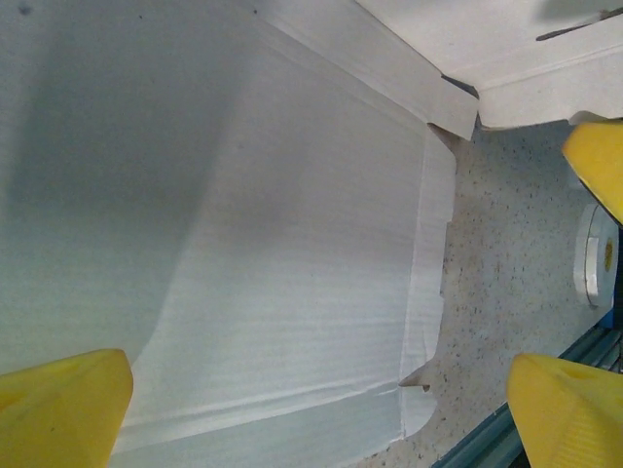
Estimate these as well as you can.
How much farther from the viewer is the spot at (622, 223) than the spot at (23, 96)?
10.8 centimetres
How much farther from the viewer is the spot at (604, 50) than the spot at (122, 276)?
7.2 centimetres
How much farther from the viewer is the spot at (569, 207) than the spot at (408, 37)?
19.6 centimetres
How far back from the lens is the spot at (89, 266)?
9.3 centimetres
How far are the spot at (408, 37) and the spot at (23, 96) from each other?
15.3 centimetres
